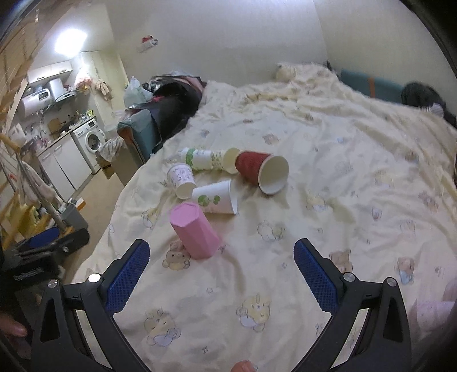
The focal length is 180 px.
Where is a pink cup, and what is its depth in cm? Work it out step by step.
Pixel: (200, 240)
Edges: (180, 239), (208, 221)
Apparent span = sqrt((208 - 180)^2 + (239 - 221)^2) = 33 px
True span: about 5.4 cm
Distance = focal length * true span / apparent span = 180 * 5.4 / 33 = 29.5 cm
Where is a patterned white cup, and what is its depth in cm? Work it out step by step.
Pixel: (180, 176)
Edges: (172, 187), (192, 174)
Apparent span = sqrt((192 - 172)^2 + (187 - 174)^2) = 24 px
True span: about 5.7 cm
Distance = focal length * true span / apparent span = 180 * 5.7 / 24 = 42.8 cm
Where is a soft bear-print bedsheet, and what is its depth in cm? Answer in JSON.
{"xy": [368, 191], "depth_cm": 28.5}
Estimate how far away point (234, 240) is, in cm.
30.8
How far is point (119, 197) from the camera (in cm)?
42.3
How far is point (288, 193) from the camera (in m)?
0.363
